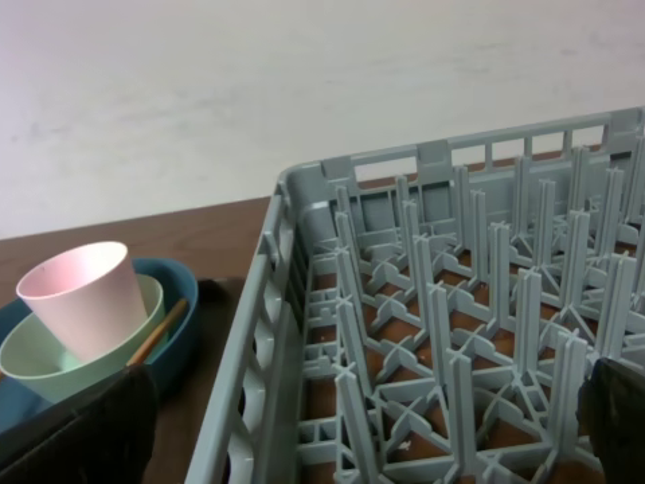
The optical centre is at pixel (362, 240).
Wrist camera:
> Could you estimate how far the pink cup is from the gripper's fingertips in each direction? Please give signed x, y, z in centimeters, where the axes are x right, y down, z forward.
(-19.9, 0.0, 20.8)
